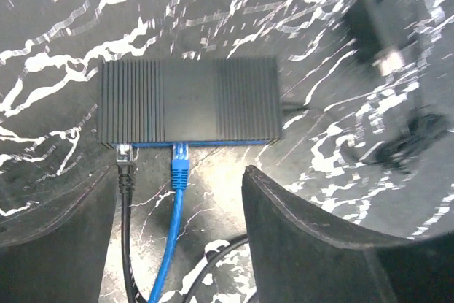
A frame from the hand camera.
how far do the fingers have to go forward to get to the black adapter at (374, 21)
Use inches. 5.5 inches
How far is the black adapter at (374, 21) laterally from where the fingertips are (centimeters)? right by 16.0 centimeters
